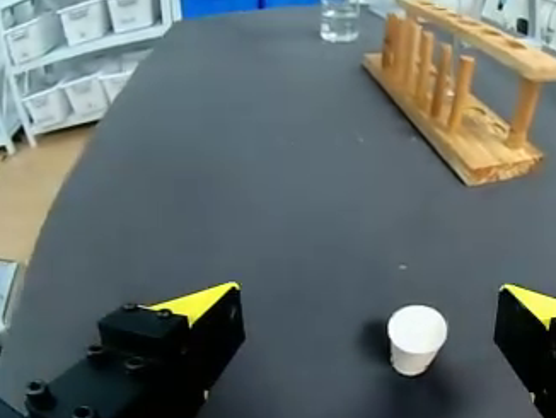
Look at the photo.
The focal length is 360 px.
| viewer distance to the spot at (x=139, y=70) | 0.451 m |
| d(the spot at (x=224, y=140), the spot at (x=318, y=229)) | 0.126 m |
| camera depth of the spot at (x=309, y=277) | 0.175 m |
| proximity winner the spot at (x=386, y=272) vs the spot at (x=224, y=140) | The spot at (x=386, y=272) |
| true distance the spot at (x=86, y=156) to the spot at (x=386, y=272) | 0.267 m |
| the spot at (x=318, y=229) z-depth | 0.200 m |
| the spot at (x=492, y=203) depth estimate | 0.195 m |
